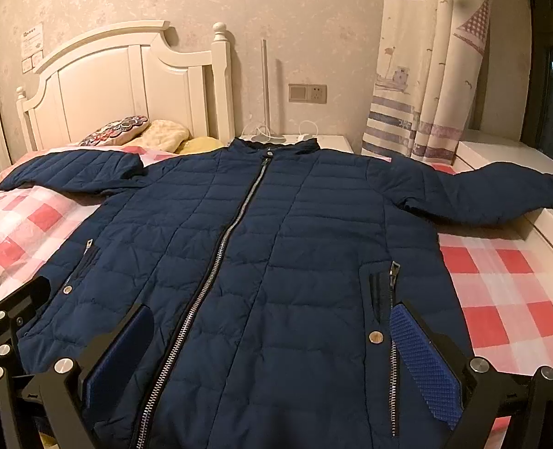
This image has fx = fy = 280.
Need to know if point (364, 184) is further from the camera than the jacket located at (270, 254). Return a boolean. true
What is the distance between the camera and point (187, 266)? approximately 29.7 cm
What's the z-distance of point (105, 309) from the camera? approximately 23.6 cm
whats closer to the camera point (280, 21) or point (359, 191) point (359, 191)
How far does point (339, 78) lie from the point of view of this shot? approximately 115.0 cm
